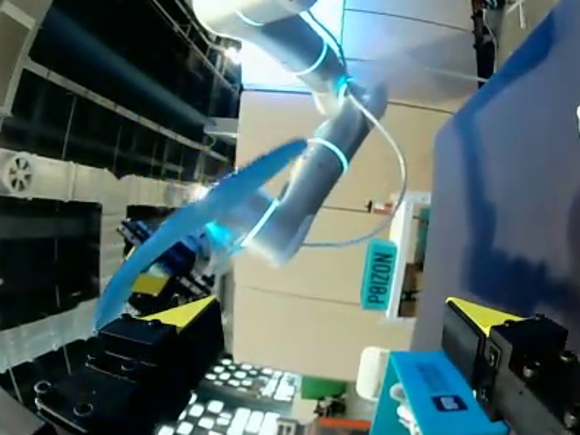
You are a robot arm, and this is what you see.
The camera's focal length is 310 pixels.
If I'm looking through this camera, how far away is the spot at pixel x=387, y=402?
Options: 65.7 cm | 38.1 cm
65.7 cm
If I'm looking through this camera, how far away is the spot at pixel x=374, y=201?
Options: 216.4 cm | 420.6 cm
216.4 cm
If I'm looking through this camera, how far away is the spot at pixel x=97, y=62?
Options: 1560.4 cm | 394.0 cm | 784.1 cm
394.0 cm
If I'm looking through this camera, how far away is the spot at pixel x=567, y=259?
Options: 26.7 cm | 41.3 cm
26.7 cm
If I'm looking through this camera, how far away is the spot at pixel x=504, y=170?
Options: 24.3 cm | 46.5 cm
46.5 cm
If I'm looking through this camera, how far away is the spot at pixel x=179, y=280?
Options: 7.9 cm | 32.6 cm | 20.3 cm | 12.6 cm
32.6 cm
